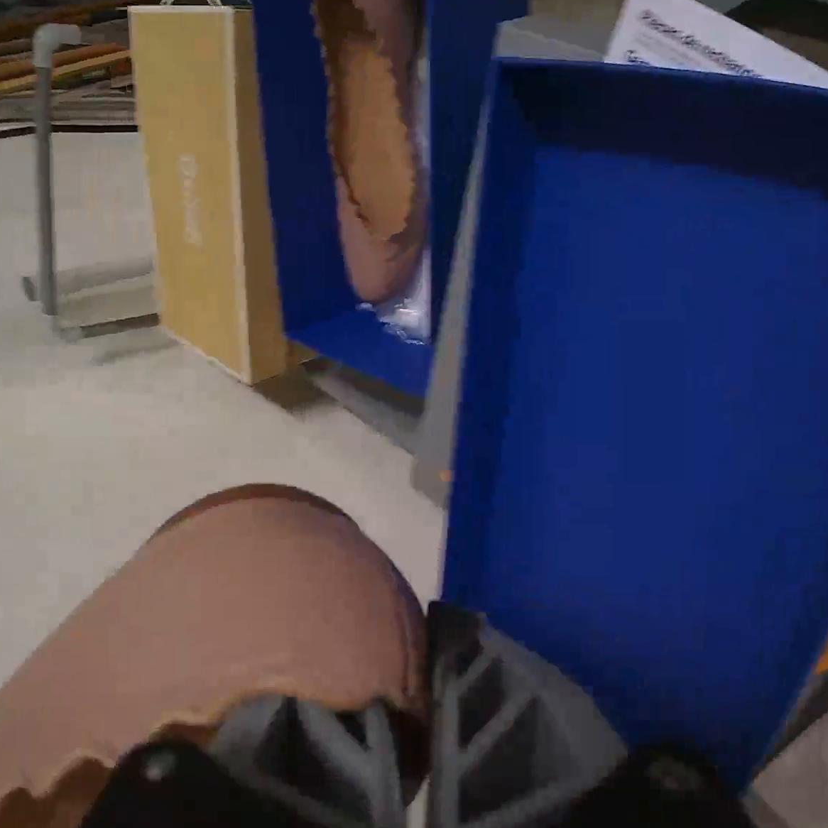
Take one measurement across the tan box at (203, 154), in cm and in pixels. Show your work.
True size ≈ 28.0 cm
Edges: (182, 6), (236, 375)
Apparent size = √((236 − 182)² + (375 − 6)²) = 373 px
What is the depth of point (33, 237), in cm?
91.9
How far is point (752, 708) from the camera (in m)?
0.272
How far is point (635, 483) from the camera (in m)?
0.293
